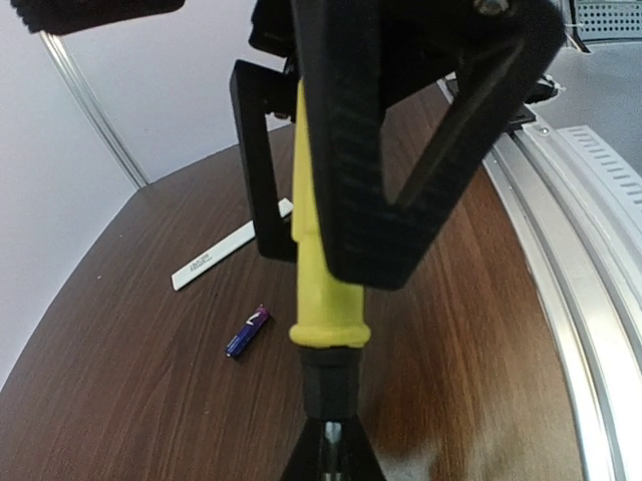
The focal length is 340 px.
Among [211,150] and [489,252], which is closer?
[489,252]

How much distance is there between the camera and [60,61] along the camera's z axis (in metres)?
0.542

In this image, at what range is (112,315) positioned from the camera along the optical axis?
1.124 feet

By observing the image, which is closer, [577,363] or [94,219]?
[577,363]

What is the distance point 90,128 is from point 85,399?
67.6 centimetres

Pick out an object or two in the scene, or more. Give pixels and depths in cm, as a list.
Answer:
- flat white cover strip (228, 246): 33.8 cm
- metal rail (561, 261): 17.9 cm
- yellow-handled screwdriver (327, 302): 7.4 cm

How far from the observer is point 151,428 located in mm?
202

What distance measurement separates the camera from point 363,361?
18.8cm

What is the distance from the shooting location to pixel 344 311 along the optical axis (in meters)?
0.074

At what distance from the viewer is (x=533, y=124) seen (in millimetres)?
294

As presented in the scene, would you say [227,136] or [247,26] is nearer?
[247,26]

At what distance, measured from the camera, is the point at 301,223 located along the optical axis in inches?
3.14

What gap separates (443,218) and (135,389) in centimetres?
28.4

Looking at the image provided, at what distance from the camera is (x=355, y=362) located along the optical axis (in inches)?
2.91

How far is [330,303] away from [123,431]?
0.248 m

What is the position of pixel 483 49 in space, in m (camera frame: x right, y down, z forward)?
(0.035, -0.046, 0.063)

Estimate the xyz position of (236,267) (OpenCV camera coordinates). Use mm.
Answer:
(-88, 16, 310)

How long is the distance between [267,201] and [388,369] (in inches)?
4.59
